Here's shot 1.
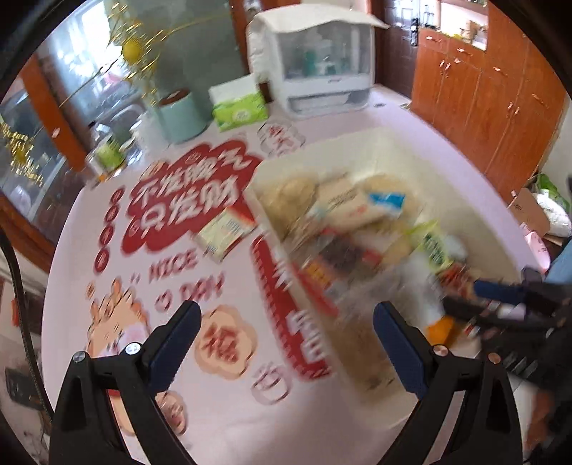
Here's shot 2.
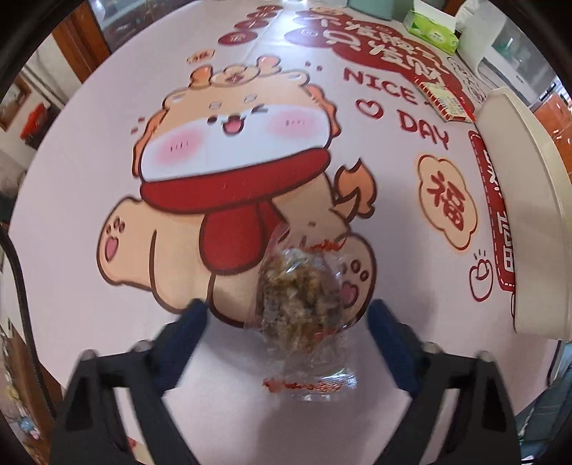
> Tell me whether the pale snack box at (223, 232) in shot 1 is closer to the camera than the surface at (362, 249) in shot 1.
No
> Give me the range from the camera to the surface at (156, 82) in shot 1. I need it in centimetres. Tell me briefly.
42.4cm or so.
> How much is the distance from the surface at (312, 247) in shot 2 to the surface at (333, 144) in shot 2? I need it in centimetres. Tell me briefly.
Roughly 8.4cm.
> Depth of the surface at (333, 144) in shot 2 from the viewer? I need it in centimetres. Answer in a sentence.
I'd estimate 15.6cm.
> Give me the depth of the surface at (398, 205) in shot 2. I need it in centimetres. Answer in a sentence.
The camera is 14.6cm from the surface at (398, 205) in shot 2.
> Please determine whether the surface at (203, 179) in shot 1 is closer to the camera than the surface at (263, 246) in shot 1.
No
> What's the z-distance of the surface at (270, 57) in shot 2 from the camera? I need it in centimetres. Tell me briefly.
Close to 18.6cm.
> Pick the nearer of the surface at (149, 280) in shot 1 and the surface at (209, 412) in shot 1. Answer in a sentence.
The surface at (209, 412) in shot 1 is the nearer one.
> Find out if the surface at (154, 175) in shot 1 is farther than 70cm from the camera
No
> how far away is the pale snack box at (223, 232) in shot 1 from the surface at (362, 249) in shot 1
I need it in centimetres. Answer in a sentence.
I get 19.3cm.
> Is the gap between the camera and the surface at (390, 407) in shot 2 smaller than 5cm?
No
